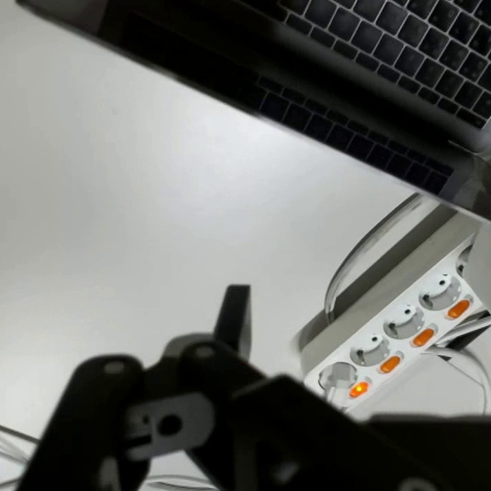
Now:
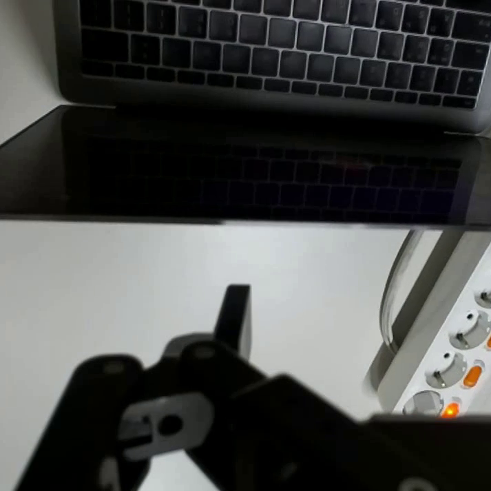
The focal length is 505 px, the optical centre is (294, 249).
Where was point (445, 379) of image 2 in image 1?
[366, 358]
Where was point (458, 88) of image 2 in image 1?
[475, 105]
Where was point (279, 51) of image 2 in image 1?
[337, 7]
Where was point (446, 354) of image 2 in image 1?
[374, 338]
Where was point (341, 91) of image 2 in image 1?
[376, 66]
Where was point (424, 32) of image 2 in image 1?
[466, 43]
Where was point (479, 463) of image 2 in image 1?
on the gripper
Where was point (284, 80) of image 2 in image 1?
[331, 35]
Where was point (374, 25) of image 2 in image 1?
[427, 19]
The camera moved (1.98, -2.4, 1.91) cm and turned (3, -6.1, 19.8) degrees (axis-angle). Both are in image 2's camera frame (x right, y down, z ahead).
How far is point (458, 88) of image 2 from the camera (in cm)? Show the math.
Same point in image 1: (475, 105)
Lens distortion: small
With the camera's turn undone = (475, 105) rotated by (-3, 6.1, -19.8) degrees = (476, 65)
Disparity in y = 65 − 88 = -23 px
Pixels from centre = 65 − 249 = -184 px
Depth = (focal length × move down − pixels from centre × move ahead) ÷ disparity = (505 × (-2.4) − (-184) × 1.91) ÷ (-23) = (-1212 − (-351.44)) ÷ (-23) = -860.56 ÷ (-23) = 37.4 cm
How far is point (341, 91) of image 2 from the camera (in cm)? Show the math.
Same point in image 1: (376, 66)
Lens distortion: small
With the camera's turn undone = (376, 66) rotated by (-3, 6.1, -19.8) degrees = (366, 66)
Disparity in x = 366 − 341 = 25 px
Pixels from centre = 366 − 294 = 72 px
Depth = (focal length × move right − pixels from centre × move ahead) ÷ disparity = (505 × 1.98 − 72 × 1.91) ÷ 25 = (999.9 − 137.52) ÷ 25 = 862.38 ÷ 25 = 34.5 cm
